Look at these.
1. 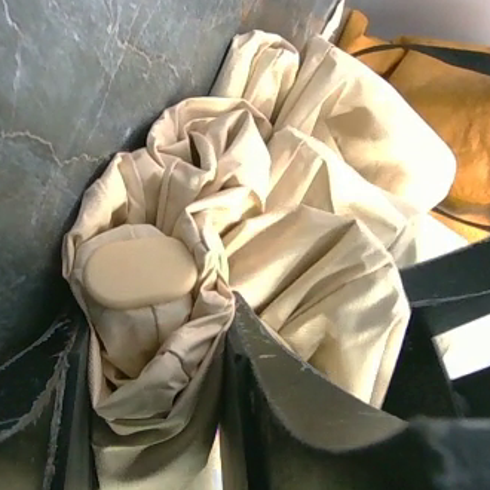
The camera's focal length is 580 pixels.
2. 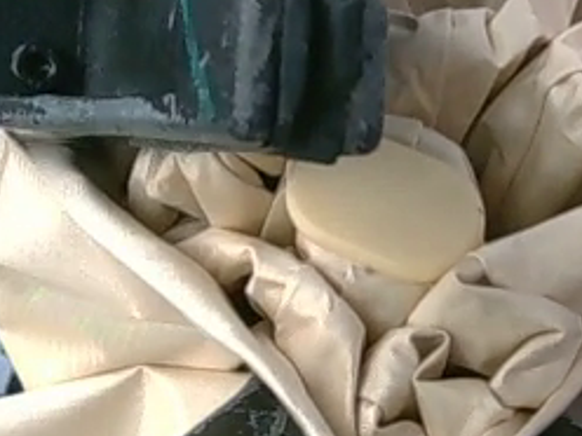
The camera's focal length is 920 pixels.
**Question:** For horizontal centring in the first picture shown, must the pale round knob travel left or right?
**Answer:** right

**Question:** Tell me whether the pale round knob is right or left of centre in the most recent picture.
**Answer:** right

